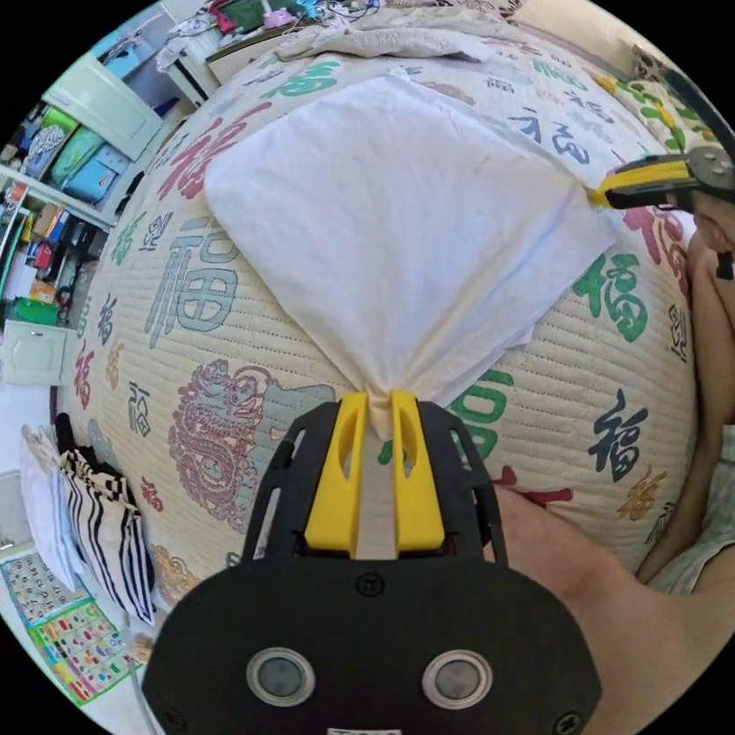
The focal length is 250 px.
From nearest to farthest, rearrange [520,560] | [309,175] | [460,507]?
[460,507] < [520,560] < [309,175]

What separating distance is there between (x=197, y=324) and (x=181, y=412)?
0.093 m

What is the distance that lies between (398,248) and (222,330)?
176 millimetres

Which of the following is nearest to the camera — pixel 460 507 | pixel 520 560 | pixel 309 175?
pixel 460 507

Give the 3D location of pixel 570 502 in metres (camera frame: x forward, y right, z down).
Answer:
(0.162, 0.193, 0.123)

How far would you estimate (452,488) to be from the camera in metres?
0.070

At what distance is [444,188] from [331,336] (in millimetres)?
164

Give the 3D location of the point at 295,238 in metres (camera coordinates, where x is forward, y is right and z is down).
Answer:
(0.200, -0.064, -0.114)

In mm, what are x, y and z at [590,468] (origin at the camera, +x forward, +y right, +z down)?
(157, 204, 88)

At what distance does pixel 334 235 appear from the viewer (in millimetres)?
196

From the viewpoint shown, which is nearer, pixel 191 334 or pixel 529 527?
pixel 529 527

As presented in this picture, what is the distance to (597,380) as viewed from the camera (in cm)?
15.8

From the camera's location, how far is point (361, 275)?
0.624 ft

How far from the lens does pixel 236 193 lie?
205mm

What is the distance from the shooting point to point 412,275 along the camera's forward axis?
0.182m

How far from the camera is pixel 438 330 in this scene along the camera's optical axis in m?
0.176

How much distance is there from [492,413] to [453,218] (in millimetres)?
162

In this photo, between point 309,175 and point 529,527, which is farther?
point 309,175

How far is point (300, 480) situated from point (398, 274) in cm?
16.1

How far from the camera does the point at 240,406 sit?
0.205 meters

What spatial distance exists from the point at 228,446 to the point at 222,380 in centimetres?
6.2

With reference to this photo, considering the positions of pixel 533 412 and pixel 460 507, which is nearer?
pixel 460 507

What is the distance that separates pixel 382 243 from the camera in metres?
0.188
